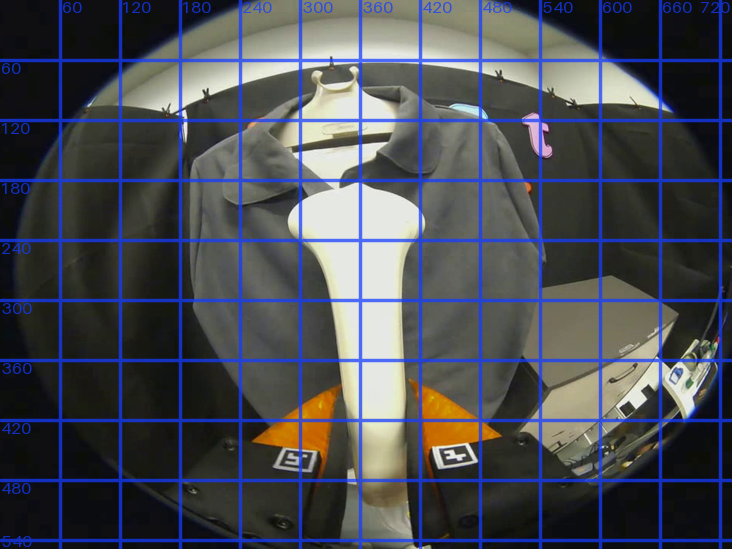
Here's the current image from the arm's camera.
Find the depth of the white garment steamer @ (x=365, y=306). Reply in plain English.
From the lens, the white garment steamer @ (x=365, y=306) is about 4.6 inches away.
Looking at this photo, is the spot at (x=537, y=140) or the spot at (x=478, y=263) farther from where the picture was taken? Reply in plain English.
Between the spot at (x=537, y=140) and the spot at (x=478, y=263), the one lying at greater depth is the spot at (x=537, y=140).
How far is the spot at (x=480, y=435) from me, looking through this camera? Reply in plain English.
The depth of the spot at (x=480, y=435) is 2.7 inches.
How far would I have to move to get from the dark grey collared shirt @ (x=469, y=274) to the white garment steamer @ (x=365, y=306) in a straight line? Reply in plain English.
The Euclidean distance from the dark grey collared shirt @ (x=469, y=274) to the white garment steamer @ (x=365, y=306) measures 8.1 inches.
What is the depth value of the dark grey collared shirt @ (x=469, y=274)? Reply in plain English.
From where the picture was taken, the dark grey collared shirt @ (x=469, y=274) is about 11.0 inches away.
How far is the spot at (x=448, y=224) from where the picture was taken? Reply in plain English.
The distance from the camera to the spot at (x=448, y=224) is 10.5 inches.
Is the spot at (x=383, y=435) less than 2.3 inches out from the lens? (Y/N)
N
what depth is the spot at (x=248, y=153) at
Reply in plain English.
The spot at (x=248, y=153) has a depth from the camera of 9.0 inches.
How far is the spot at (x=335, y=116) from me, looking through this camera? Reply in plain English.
The spot at (x=335, y=116) is at a depth of 9.2 inches.
